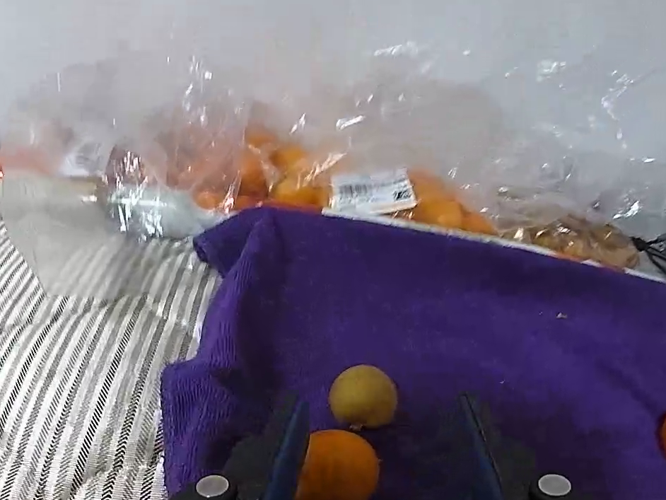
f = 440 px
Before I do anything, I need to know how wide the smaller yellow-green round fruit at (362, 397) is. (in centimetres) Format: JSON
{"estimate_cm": 2.8}
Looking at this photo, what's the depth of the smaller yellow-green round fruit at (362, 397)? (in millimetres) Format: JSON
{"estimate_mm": 166}
